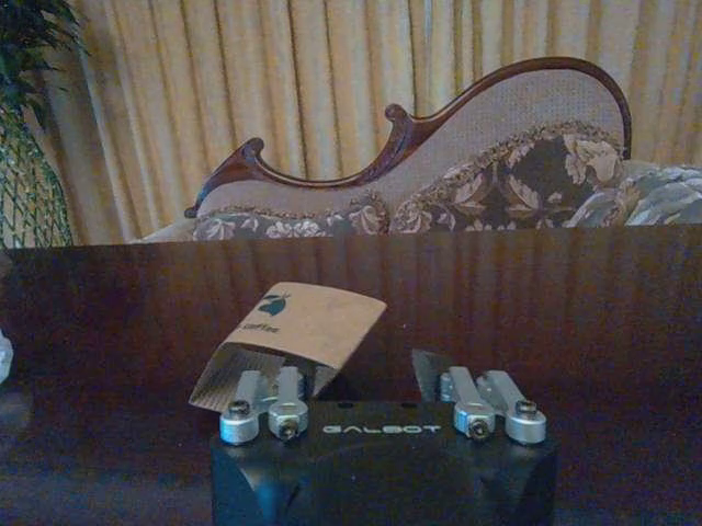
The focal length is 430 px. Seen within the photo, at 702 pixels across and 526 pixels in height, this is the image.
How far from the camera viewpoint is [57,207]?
1863mm

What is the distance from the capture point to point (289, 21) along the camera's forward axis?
1.971m

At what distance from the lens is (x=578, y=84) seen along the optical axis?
1416 millimetres

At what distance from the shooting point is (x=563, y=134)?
4.150 ft

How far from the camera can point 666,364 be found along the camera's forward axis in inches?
9.09

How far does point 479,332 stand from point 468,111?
4.609ft

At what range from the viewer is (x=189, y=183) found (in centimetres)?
234.9

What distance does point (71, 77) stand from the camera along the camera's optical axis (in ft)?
7.256

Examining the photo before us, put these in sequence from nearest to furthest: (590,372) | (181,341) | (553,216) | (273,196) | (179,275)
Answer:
(590,372)
(181,341)
(179,275)
(553,216)
(273,196)

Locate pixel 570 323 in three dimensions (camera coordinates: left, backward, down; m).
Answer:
(-0.147, -0.280, 0.038)

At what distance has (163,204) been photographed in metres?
2.385

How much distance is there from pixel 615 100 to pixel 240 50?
1612 millimetres

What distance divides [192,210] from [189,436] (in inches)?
66.83

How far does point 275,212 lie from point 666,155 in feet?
5.938

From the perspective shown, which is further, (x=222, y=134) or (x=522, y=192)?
(x=222, y=134)

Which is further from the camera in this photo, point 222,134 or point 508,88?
point 222,134

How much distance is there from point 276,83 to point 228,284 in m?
1.918

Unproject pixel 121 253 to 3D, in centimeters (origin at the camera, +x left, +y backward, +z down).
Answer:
(27.6, -52.3, -1.4)

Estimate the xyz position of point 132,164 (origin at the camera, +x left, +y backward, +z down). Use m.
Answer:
(1.169, -2.323, -0.547)

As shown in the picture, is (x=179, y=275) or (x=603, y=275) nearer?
(x=603, y=275)

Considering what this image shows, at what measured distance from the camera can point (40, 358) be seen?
29.2 cm

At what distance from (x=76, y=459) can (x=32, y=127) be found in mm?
2451

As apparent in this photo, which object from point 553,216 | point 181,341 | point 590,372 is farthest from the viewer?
point 553,216
